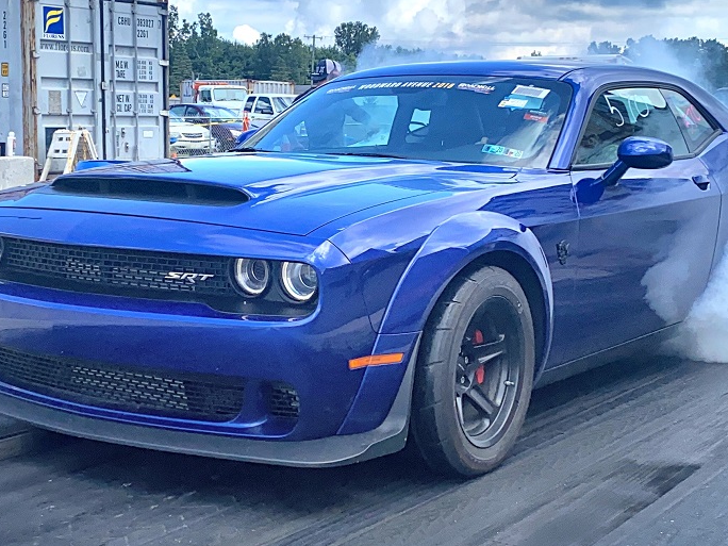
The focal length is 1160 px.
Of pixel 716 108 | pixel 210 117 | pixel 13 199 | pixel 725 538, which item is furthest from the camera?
pixel 210 117

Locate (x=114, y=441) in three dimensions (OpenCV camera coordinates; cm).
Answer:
(-75, 51, 358)

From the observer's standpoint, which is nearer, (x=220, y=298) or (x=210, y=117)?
(x=220, y=298)

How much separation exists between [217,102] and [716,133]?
32946 millimetres

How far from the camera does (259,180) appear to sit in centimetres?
386

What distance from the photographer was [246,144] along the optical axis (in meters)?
5.34

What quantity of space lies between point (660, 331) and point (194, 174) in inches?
89.5

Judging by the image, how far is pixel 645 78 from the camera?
542 cm

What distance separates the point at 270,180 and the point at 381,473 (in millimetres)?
1056

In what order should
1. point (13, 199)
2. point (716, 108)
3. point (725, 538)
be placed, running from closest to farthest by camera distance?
point (725, 538)
point (13, 199)
point (716, 108)

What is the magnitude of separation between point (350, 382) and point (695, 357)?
293 centimetres

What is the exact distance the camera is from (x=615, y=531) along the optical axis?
3.39 meters

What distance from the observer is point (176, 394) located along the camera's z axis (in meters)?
3.52

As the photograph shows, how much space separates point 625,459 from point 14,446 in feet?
7.21

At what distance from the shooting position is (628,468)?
3997 millimetres

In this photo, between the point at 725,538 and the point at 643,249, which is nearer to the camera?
the point at 725,538

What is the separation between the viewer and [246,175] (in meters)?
3.97

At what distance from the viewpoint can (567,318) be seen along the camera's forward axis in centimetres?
431

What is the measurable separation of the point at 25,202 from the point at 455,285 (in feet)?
4.84

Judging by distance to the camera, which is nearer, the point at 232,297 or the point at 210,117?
the point at 232,297

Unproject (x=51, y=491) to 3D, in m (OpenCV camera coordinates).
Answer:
(-0.99, 0.69, 3.77)

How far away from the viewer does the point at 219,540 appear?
3330 mm

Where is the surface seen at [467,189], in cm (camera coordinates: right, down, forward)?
(36, -29, 397)
